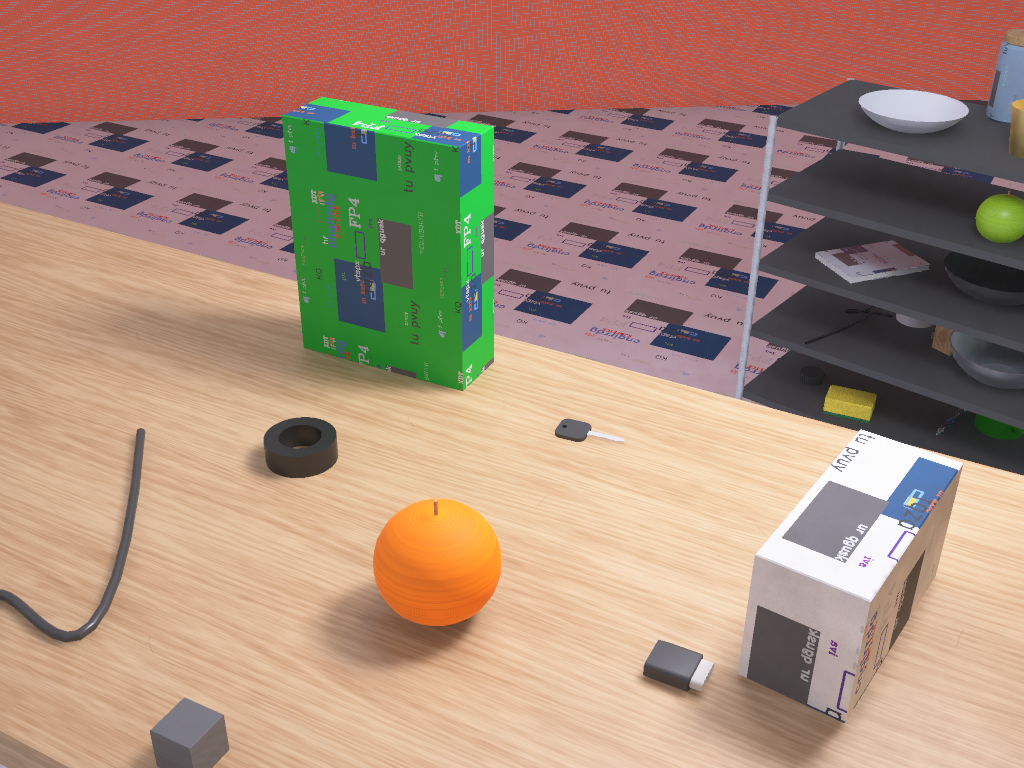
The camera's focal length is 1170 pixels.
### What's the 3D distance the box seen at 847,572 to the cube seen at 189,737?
36.0 cm.

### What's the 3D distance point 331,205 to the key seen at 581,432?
27.1 cm.

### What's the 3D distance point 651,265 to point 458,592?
259.2 cm.

